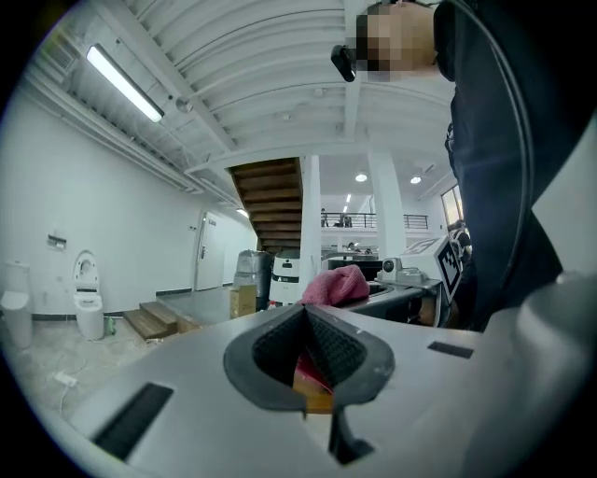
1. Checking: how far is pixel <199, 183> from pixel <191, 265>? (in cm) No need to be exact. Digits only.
189
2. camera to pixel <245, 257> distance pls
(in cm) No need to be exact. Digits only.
257
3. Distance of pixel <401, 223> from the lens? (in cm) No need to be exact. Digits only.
124
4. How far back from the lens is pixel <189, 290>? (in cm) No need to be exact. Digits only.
268
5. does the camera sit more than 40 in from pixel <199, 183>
Yes.
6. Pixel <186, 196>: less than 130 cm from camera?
No.
